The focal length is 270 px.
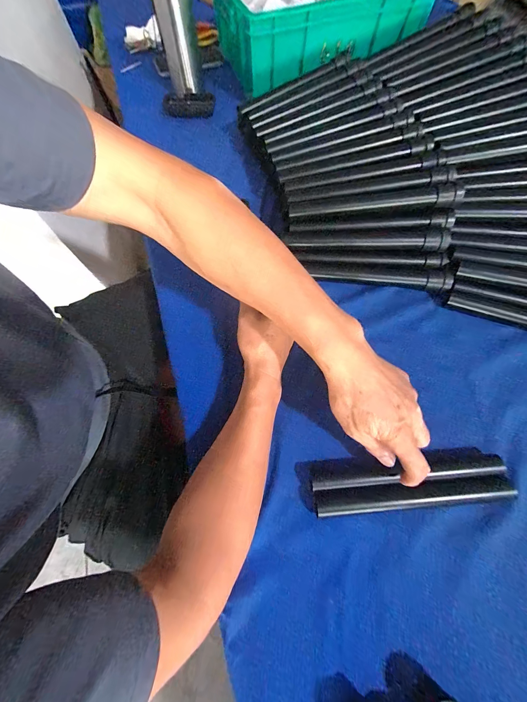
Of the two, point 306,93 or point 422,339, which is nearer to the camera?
point 422,339

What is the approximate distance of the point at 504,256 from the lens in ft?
1.303

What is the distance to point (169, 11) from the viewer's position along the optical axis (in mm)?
525

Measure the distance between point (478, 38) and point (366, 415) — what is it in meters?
0.746

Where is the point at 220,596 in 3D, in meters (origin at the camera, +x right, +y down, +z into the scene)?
(-0.036, 0.207, 0.230)

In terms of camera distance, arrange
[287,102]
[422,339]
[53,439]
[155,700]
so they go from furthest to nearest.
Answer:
[155,700] > [287,102] > [422,339] > [53,439]

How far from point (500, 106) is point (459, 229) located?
0.746ft

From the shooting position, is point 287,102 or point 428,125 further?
point 287,102

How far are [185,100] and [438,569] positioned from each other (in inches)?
36.54

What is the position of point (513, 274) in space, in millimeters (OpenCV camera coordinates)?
(356, -109, 389)

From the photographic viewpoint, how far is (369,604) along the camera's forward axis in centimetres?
28.0

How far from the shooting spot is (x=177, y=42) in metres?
0.563

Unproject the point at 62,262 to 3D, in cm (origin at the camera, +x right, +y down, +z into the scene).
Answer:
(-56.2, -24.8, 76.5)

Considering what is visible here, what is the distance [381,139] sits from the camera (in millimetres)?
451

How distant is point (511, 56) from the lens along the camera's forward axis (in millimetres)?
470

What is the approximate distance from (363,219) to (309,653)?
53.1 cm

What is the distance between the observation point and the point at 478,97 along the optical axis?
456 millimetres

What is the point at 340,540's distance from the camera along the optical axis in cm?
30.5

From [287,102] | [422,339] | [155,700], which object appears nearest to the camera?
[422,339]

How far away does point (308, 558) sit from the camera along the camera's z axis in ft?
1.008

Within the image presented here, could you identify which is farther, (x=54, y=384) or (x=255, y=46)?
(x=255, y=46)

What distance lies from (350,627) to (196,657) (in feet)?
3.016

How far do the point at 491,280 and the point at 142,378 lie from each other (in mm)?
568
